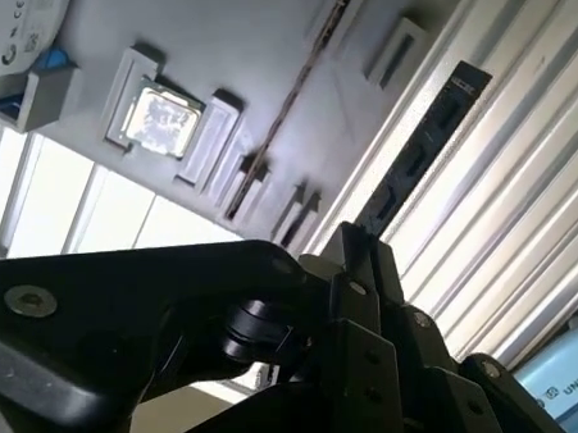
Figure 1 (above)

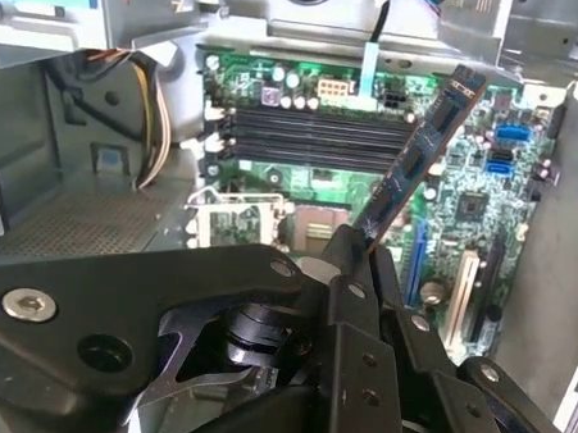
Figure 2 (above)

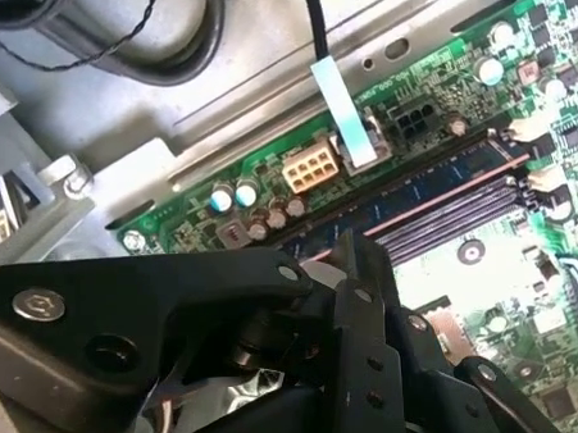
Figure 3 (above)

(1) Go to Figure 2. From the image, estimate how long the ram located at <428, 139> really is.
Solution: around 5.6 centimeters
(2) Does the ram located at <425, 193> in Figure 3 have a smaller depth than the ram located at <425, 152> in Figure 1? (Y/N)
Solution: N
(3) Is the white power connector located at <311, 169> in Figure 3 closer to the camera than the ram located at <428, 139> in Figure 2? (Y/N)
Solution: N
